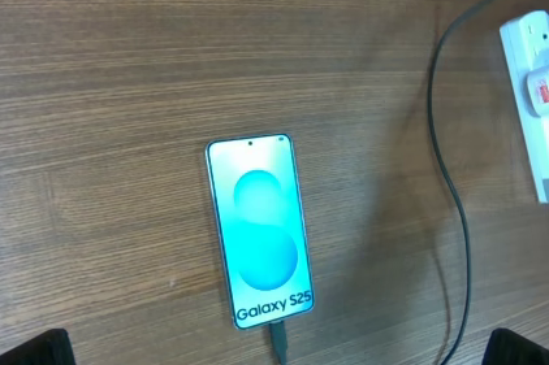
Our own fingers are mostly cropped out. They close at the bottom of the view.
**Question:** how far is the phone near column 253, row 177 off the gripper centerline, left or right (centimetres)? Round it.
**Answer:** left: 2 cm

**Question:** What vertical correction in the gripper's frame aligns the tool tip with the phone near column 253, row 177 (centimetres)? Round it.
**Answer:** down: 5 cm

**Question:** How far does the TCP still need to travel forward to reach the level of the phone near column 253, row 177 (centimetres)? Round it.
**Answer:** 23 cm

